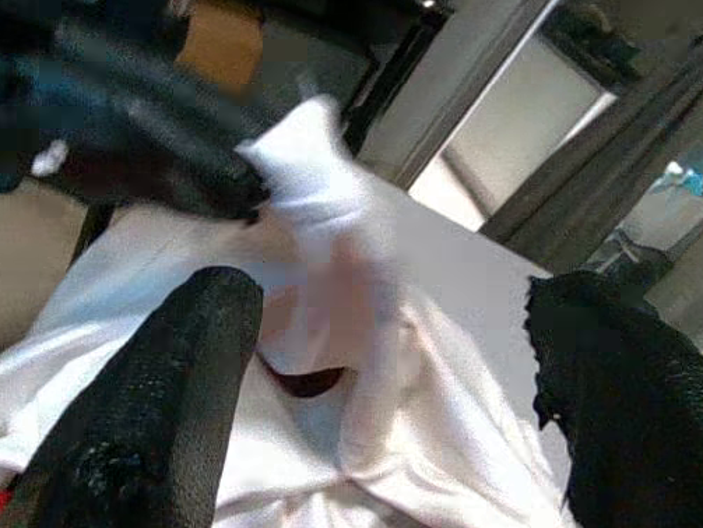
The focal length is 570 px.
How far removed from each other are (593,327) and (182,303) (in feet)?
0.20

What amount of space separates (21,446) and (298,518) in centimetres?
10.1

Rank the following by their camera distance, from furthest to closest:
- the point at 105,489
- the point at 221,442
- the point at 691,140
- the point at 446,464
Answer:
1. the point at 691,140
2. the point at 446,464
3. the point at 221,442
4. the point at 105,489

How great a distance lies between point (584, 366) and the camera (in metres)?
0.09

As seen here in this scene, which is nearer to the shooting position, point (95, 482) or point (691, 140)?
point (95, 482)

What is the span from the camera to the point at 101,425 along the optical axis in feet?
0.20

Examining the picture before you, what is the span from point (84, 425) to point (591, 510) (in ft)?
0.22

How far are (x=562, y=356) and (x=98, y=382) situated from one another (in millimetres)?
70

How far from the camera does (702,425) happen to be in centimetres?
6.3

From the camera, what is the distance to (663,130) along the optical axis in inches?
44.74

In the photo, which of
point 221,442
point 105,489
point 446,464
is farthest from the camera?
point 446,464

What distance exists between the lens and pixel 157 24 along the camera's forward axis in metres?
0.48

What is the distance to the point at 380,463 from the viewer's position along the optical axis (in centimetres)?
23.8

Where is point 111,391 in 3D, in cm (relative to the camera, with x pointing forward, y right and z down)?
(6.6, -2.8, 1.5)

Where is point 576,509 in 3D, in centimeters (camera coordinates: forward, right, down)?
(8.2, 3.2, 3.5)

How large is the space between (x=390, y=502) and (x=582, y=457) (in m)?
0.17

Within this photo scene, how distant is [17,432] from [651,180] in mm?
1245

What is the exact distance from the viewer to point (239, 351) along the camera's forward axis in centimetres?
9.6

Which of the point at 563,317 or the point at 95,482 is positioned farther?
the point at 563,317

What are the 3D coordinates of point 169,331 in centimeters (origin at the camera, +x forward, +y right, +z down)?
(7.5, -2.4, 0.9)

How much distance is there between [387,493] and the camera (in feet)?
0.78

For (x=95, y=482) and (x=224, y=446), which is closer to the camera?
(x=95, y=482)

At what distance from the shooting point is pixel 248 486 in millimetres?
209
